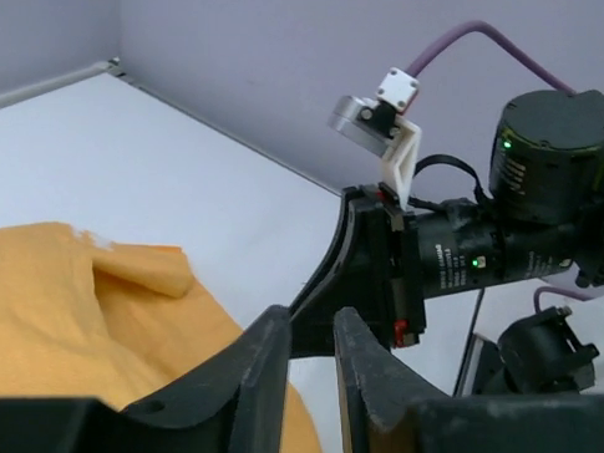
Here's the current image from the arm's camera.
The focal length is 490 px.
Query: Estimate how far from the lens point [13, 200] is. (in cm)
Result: 57.1 cm.
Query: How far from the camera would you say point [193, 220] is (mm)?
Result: 632 mm.
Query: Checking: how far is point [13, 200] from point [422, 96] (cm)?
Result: 53.6 cm.
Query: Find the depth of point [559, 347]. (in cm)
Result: 42.8 cm.
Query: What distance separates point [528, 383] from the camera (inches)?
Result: 17.2 in.
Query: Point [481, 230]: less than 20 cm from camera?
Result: No.
